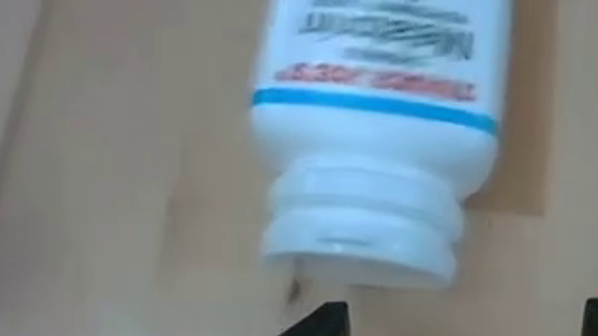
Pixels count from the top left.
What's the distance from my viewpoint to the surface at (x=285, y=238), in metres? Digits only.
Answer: 0.112
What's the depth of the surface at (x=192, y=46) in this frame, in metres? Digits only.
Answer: 0.166
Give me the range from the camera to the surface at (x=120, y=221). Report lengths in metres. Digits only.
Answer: 0.154
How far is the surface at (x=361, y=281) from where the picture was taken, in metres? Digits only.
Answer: 0.136
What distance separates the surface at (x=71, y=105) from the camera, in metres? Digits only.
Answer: 0.166
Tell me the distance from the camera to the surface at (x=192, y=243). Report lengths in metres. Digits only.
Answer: 0.150
